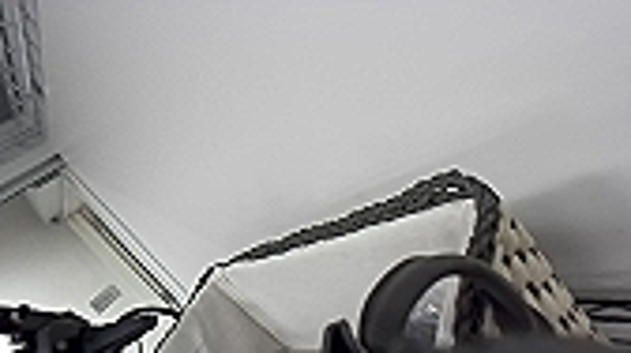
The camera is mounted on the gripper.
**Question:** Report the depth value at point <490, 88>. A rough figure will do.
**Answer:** Somewhere near 9 inches.

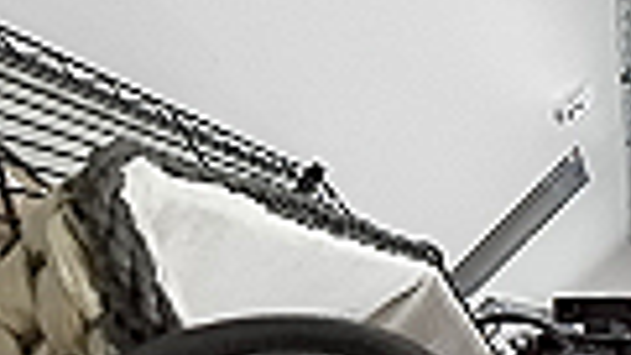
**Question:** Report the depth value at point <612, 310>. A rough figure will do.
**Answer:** Somewhere near 17 inches.

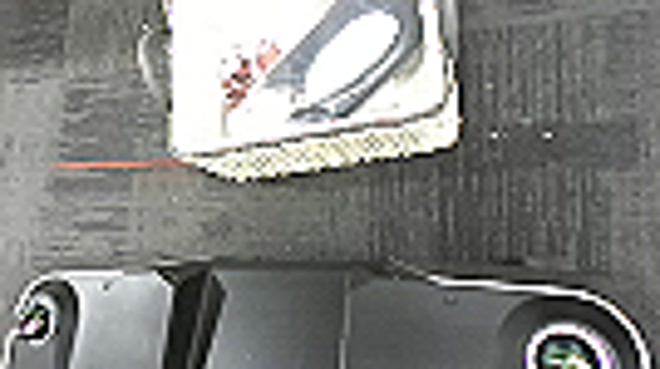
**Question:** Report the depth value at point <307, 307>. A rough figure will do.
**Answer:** Somewhere near 17 inches.

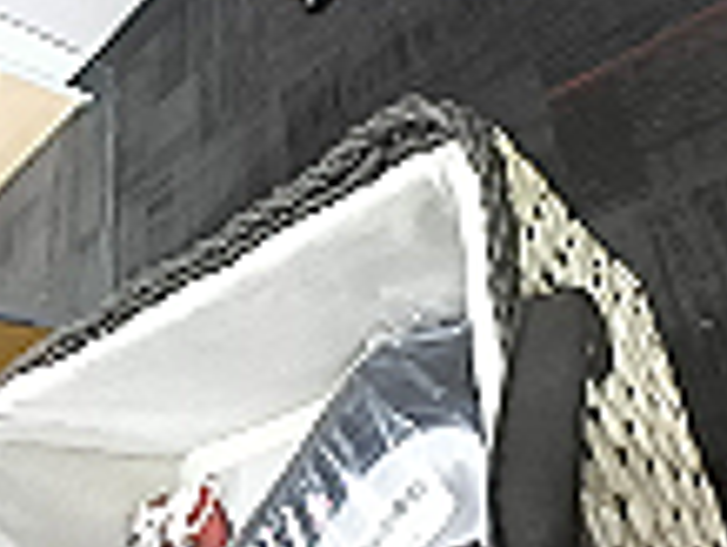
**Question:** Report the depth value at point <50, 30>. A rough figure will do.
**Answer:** Somewhere near 78 inches.

